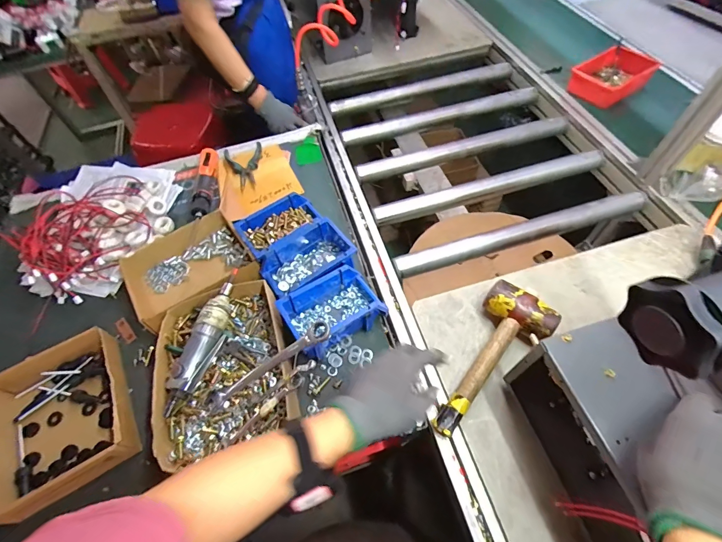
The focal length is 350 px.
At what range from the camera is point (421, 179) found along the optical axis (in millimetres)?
1151

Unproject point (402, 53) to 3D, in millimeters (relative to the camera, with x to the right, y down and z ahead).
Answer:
(132, -699, 1121)

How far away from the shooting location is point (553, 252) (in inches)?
33.91

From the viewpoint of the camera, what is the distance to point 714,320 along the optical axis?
22.3 centimetres

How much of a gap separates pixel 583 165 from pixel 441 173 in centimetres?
41.3

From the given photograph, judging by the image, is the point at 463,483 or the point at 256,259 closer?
the point at 463,483

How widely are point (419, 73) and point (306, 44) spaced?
0.38 metres

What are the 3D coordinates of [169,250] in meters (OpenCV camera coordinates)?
(-0.384, -0.041, 0.700)

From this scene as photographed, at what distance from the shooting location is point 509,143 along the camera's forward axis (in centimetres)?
92.8

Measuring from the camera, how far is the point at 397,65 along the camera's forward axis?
1138mm

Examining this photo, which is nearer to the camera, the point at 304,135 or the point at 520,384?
the point at 520,384

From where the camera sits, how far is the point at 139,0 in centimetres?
130.7

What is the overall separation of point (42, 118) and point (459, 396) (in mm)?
2345

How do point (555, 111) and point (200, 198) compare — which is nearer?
point (200, 198)

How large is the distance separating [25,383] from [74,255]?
0.781 ft

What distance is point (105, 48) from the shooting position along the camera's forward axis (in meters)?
1.54

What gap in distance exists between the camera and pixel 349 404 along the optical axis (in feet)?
1.28

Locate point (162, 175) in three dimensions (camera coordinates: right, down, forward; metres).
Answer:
(-0.461, -0.223, 0.814)

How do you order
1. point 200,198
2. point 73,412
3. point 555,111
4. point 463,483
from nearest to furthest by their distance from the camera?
point 463,483 < point 73,412 < point 200,198 < point 555,111

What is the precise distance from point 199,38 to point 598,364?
0.99m

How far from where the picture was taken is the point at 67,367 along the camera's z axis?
23.17 inches

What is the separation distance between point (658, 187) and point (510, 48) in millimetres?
643

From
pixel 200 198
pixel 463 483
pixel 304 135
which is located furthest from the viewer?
pixel 304 135
